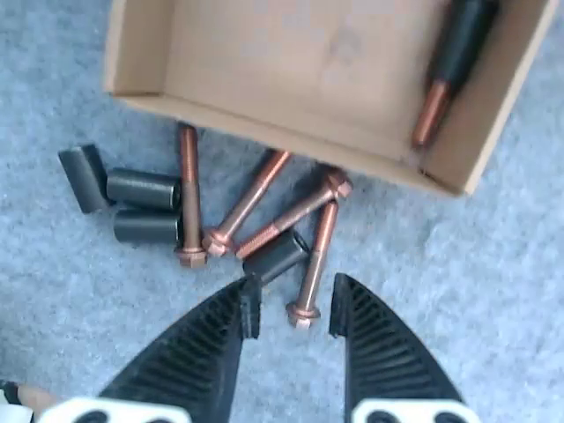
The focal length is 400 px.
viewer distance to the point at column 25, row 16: 19.5 cm
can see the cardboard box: Yep
